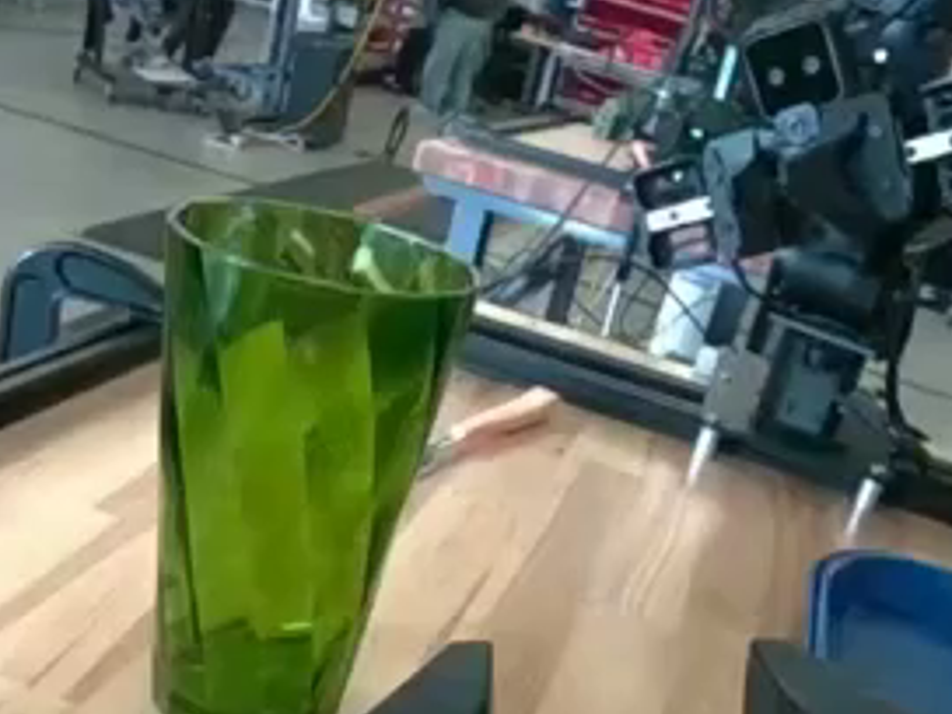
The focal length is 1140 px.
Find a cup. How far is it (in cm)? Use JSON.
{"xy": [316, 299], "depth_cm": 29.3}
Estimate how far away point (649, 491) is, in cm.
65.1
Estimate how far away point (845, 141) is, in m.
0.530
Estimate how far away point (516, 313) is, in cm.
87.9
